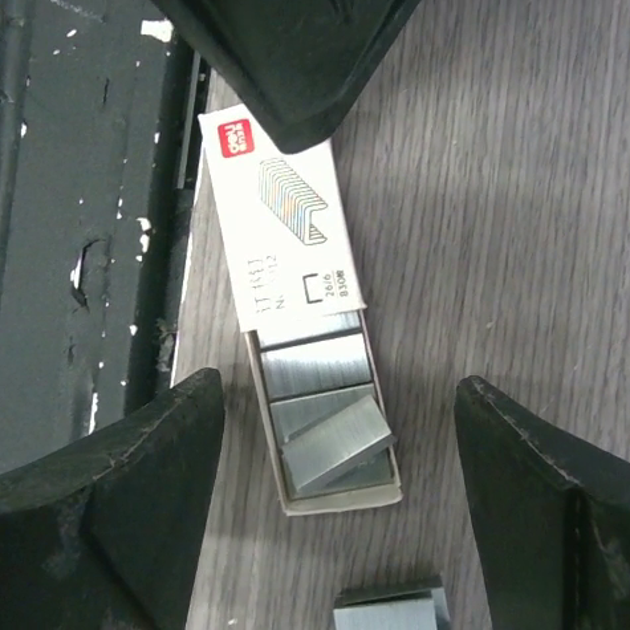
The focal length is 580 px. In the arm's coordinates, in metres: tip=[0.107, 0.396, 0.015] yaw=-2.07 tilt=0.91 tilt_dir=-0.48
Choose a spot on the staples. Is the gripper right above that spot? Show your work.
Staples: at (321, 403)
Going straight down, the gripper lands at: (337, 388)
Gap right in the image ≈ -0.003 m
Gap up in the image ≈ -0.004 m
Image right, in the arm's axes = (cos(yaw), sin(yaw)) = (cos(-2.07), sin(-2.07)) = (-0.479, -0.878)
Image up, in the arm's axes = (-sin(yaw), cos(yaw)) = (0.878, -0.479)
Move = gap right × image right + gap up × image up = -0.003 × (-0.479, -0.878) + (-0.004) × (0.878, -0.479) = (-0.002, 0.005) m
New position = tip + move = (0.107, 0.396) + (-0.002, 0.005) = (0.105, 0.401) m
Distance to move = √((-0.002)² + 0.005²) = 0.005 m
Lined up (within 0.02 m)? 0.005 < 0.02, so yes
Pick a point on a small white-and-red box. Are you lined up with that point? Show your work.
Small white-and-red box: at (281, 212)
Going straight down, the gripper lands at: (337, 388)
Gap right in the image ≈ -0.013 m
Gap up in the image ≈ 0.042 m
Image right, in the arm's axes = (cos(yaw), sin(yaw)) = (cos(-2.07), sin(-2.07)) = (-0.479, -0.878)
Image up, in the arm's axes = (-sin(yaw), cos(yaw)) = (0.878, -0.479)
Move = gap right × image right + gap up × image up = -0.013 × (-0.479, -0.878) + 0.042 × (0.878, -0.479) = (0.043, -0.009) m
New position = tip + move = (0.107, 0.396) + (0.043, -0.009) = (0.150, 0.387) m
Distance to move = √(0.043² + (-0.009)²) = 0.044 m
Lined up (within 0.02 m)? 0.044 ≥ 0.02, so no
